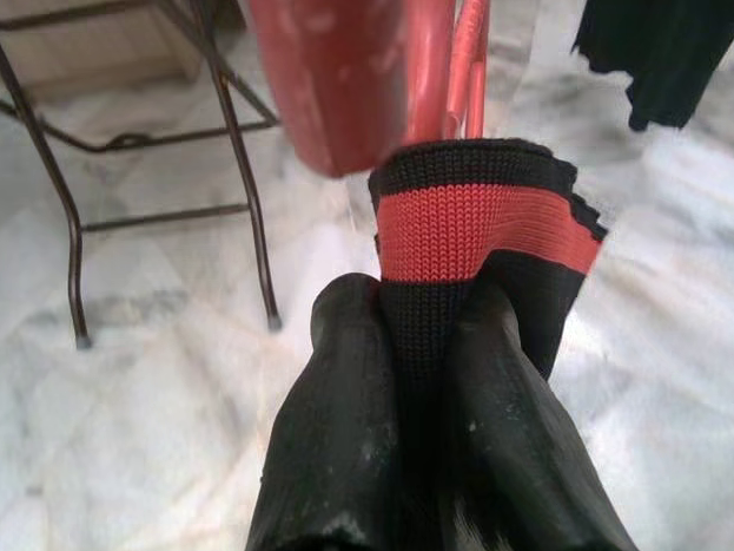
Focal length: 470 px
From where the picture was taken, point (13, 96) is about 79 cm away.
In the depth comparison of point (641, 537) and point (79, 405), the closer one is point (641, 537).
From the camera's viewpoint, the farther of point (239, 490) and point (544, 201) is point (239, 490).
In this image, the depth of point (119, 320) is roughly 96 cm.
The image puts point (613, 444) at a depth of 69 cm.
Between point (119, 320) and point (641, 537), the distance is 98 cm.
